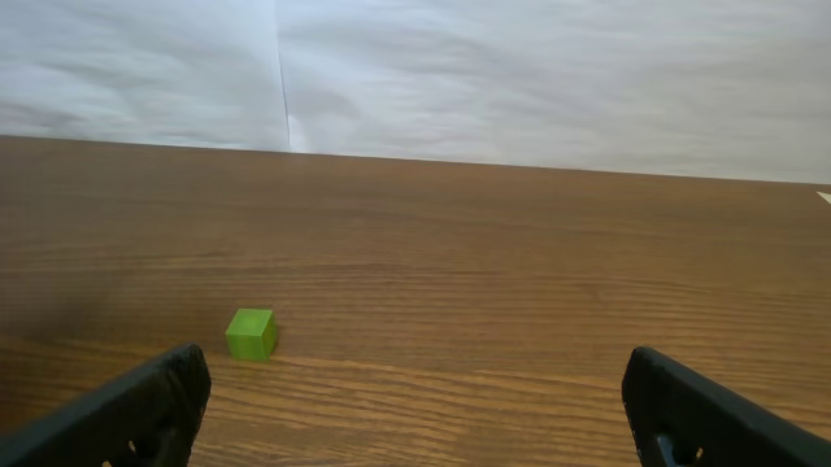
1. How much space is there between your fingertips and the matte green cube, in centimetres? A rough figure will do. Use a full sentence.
The separation between the fingertips and the matte green cube measures 24 centimeters.
